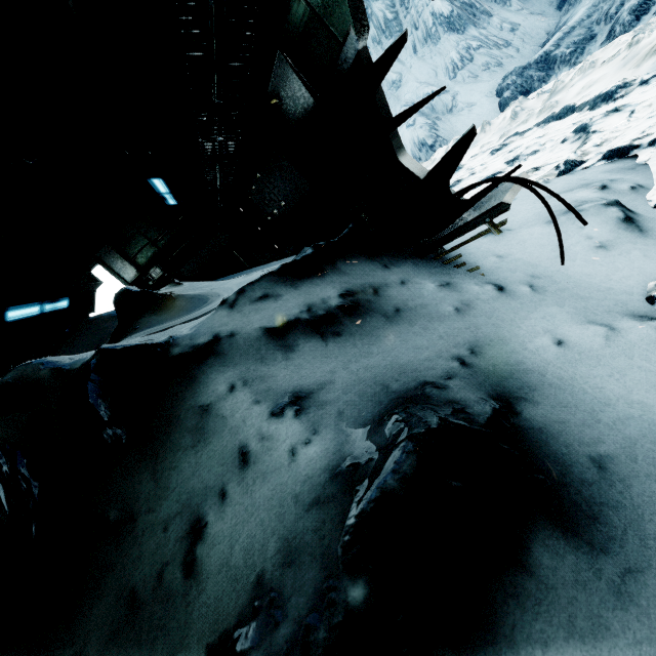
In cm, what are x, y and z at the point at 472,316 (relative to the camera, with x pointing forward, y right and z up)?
(195, 86, 7)

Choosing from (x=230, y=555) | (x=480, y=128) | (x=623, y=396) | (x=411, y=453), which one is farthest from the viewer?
(x=480, y=128)

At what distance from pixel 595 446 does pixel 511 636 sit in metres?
0.84

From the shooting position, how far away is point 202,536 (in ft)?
3.51

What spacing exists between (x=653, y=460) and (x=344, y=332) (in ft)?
4.34

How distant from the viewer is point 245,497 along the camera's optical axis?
1096mm

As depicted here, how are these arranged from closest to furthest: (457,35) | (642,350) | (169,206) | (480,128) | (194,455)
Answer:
(194,455)
(642,350)
(169,206)
(480,128)
(457,35)

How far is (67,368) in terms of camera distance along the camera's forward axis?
4.90 ft

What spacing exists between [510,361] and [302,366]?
3.44ft

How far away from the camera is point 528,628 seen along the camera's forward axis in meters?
0.74

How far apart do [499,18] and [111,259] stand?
2487 centimetres

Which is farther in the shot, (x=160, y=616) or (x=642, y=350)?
(x=642, y=350)

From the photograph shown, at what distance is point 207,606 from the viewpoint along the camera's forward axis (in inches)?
37.0

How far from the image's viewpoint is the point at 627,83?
279 inches

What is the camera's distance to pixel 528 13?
18.6 metres

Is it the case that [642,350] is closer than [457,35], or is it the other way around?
[642,350]

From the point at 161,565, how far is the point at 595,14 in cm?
2247

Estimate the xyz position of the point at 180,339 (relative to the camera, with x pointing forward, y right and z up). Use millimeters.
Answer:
(1638, -734, -59)

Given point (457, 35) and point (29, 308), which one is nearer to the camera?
point (29, 308)

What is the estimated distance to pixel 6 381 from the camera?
4.79ft

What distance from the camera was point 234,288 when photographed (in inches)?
105

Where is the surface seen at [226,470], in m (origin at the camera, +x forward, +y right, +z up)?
(1.20, -0.37, -0.52)

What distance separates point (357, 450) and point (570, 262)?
235 cm
